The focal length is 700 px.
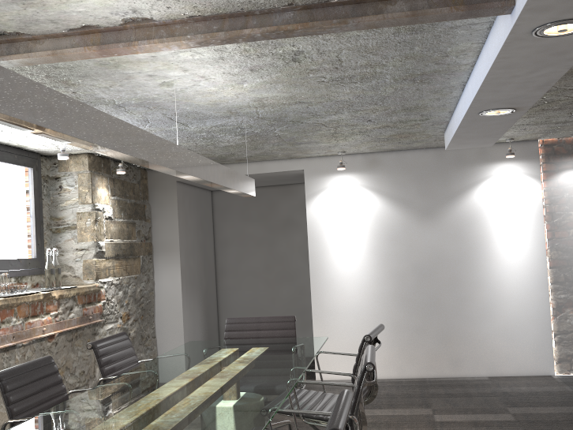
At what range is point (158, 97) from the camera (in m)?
3.85

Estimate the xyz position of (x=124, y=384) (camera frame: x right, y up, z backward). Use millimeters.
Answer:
(-729, -763, -3128)

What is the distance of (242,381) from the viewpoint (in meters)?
3.06

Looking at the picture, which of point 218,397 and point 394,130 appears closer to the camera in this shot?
point 218,397

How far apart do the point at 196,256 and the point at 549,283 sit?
3.56m

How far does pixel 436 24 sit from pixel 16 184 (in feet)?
11.9

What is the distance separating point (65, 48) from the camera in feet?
8.79

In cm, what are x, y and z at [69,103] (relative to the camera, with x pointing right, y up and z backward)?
(-61, 31, -195)

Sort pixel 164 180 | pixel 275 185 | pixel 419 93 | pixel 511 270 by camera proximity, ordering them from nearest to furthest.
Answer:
pixel 419 93 < pixel 511 270 < pixel 164 180 < pixel 275 185

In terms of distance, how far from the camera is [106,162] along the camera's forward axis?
5.99m

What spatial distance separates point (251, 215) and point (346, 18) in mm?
5853

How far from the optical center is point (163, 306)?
6.96 meters

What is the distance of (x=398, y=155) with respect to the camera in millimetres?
6665

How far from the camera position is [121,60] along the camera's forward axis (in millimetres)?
3084

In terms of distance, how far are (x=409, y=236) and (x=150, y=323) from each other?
2.65m

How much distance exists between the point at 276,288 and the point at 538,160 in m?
3.26

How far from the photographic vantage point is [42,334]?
4.66m

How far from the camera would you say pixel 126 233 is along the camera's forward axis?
20.8ft

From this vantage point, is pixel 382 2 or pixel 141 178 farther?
pixel 141 178

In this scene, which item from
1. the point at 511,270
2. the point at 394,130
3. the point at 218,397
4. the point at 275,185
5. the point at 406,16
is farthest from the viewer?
the point at 275,185

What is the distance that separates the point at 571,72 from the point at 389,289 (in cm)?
321

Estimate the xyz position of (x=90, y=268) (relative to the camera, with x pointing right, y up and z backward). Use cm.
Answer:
(-160, -44, -566)
